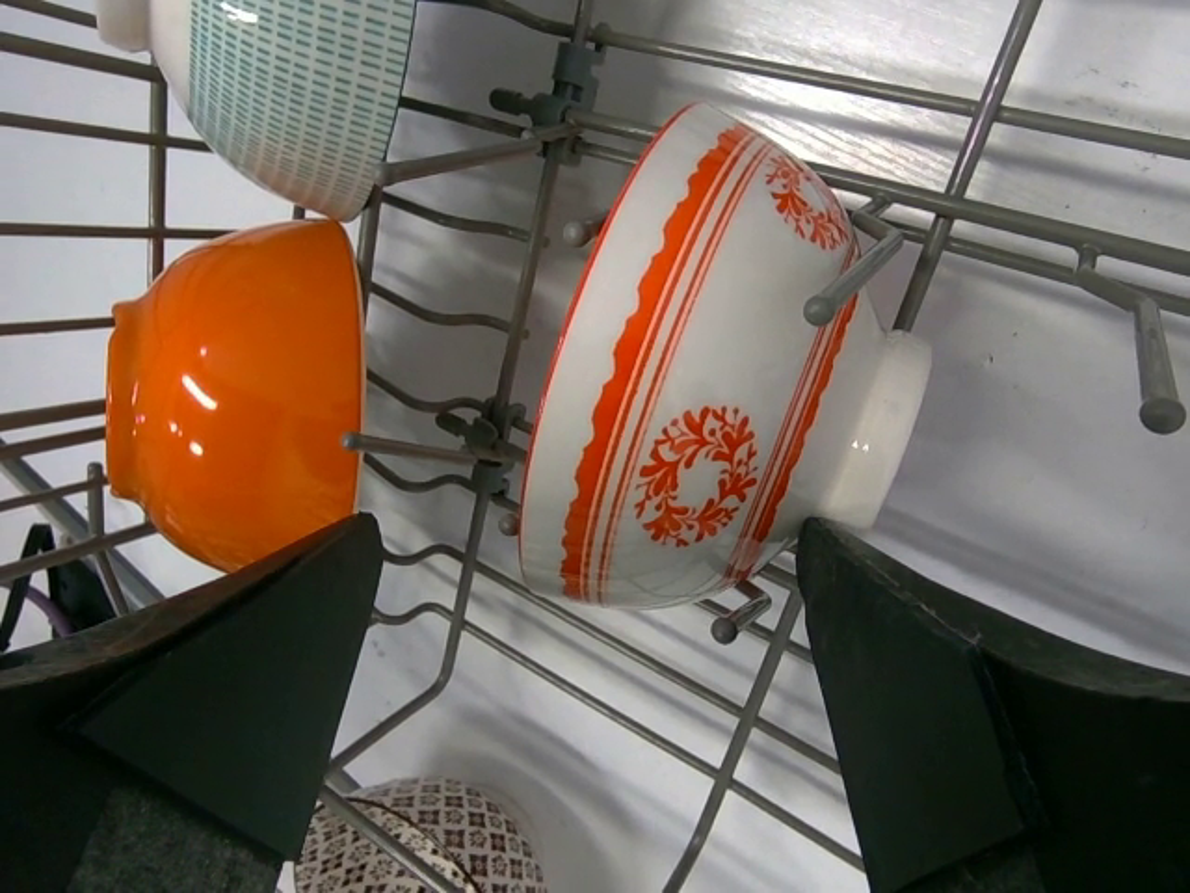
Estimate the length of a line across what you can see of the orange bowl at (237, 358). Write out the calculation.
Real size ≈ 6.6 cm
Edge pixels: (108, 395), (361, 395)
Size in pixels = 361 − 108 = 253 px
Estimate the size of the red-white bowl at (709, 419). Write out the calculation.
Real size ≈ 8.9 cm
Edge pixels: (662, 605), (808, 167)
Size in pixels = √((808 − 662)² + (605 − 167)²) = 462 px
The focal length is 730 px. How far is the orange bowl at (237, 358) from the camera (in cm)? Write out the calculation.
Distance = focal length × real size / size in pixels = 730 × 6.6 / 253 = 19.0 cm
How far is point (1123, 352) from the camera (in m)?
0.185
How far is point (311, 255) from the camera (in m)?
0.195
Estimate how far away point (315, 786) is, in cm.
11.9
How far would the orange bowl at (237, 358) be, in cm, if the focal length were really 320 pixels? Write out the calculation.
Distance = focal length × real size / size in pixels = 320 × 6.6 / 253 = 8.3 cm
